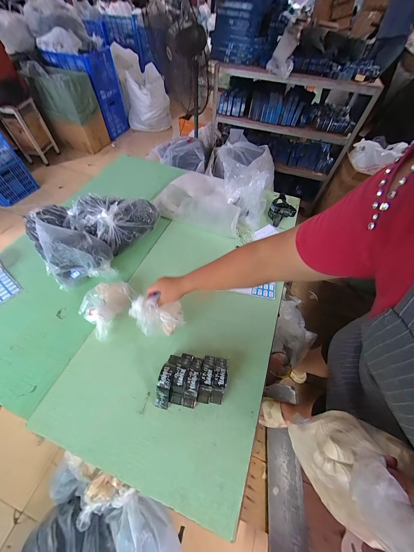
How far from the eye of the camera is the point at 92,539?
2.429 feet

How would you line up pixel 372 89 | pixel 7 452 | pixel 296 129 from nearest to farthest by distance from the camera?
pixel 7 452 < pixel 372 89 < pixel 296 129

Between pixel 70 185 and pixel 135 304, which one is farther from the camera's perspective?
pixel 70 185

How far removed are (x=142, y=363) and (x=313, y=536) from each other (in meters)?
0.994

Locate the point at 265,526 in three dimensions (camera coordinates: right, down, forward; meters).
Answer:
(0.235, 1.009, 0.812)

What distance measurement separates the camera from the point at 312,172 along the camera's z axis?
1.699 meters

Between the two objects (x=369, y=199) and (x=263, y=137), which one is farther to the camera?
(x=263, y=137)

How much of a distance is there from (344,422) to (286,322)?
50.2 centimetres

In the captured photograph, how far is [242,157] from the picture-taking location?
62.93 inches

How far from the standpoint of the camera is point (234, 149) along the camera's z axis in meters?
1.600

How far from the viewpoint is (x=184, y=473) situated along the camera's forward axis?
0.437 metres

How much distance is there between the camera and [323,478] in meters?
0.337

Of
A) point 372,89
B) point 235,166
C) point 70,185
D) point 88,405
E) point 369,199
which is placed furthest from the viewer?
point 70,185

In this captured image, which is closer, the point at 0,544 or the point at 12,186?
the point at 0,544

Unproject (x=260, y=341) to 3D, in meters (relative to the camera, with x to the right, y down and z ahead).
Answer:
(0.173, 0.213, 0.654)

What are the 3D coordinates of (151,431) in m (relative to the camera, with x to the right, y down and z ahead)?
(-0.132, 0.372, 0.483)

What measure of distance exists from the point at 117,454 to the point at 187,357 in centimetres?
25.0

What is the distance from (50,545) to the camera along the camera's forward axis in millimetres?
741

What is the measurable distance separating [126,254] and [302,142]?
2018 mm

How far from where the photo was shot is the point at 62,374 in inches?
21.09

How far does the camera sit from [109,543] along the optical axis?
28.98 inches

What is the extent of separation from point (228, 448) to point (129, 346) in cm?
36.1

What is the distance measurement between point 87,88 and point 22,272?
2.245 m
